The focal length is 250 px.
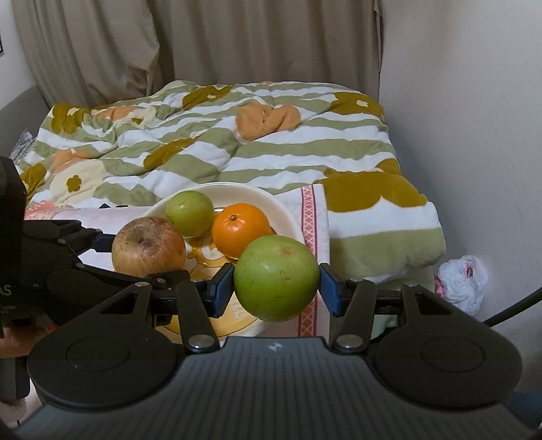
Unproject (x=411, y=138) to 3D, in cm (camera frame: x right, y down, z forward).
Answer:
(51.8, -26.4, 83.4)

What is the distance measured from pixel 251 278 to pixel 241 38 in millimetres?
1320

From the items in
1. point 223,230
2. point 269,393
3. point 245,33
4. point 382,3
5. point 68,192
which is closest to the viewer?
point 269,393

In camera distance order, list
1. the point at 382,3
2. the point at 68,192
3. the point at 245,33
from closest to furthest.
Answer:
the point at 68,192
the point at 382,3
the point at 245,33

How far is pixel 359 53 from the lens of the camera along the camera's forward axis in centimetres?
107.2

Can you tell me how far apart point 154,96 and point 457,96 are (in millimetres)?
1261

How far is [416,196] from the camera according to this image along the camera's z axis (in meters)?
0.415

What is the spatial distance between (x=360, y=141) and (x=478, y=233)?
16.70 inches

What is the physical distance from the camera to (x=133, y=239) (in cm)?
19.4

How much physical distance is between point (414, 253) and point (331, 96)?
0.737 meters

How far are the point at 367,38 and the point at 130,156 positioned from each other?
1.140 meters

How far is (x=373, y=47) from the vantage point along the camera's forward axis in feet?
3.106

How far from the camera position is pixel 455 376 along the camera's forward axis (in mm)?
36

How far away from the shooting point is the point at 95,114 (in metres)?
0.911

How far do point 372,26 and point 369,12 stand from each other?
71mm

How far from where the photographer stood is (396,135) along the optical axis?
96.4 centimetres

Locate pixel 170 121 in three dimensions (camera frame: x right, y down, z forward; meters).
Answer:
(-0.409, -0.346, 0.907)

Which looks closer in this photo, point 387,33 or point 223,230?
point 223,230

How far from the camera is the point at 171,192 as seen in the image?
1.953ft

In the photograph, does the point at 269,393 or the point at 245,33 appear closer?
the point at 269,393

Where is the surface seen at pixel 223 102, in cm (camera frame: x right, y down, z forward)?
(-20.9, -43.8, 97.8)

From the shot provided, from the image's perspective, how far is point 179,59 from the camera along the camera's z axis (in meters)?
1.127

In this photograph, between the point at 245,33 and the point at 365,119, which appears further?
the point at 245,33
